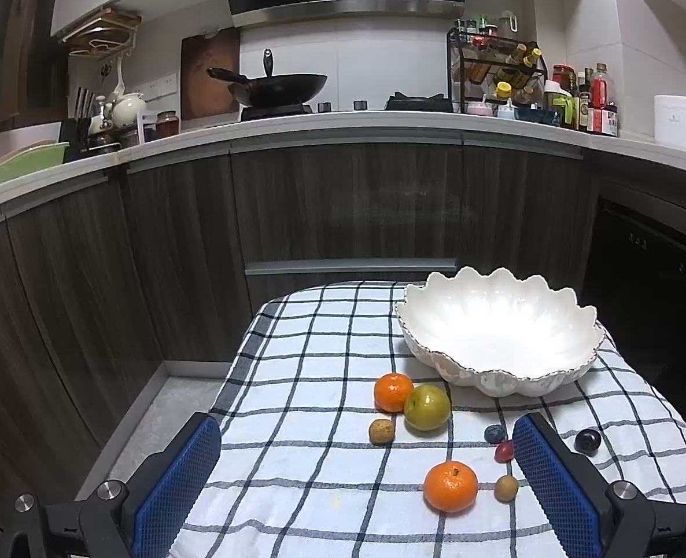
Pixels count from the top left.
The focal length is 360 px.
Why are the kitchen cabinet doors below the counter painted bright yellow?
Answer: They aren't yellow; the cabinet doors are a dark grey-brown with a wood-grain look.
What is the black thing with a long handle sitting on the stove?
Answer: A wok
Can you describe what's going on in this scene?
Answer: A gripper with blue pads reaches over a table covered in a white cloth with dark lines, where several small round fruits lie near an empty white dish. Behind it is a kitchen with dark cabinets, a pale countertop, a stove and a rack of bottles.
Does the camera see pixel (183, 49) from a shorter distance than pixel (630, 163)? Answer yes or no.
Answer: No
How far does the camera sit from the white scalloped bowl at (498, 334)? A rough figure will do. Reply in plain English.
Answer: Around 49 centimetres.
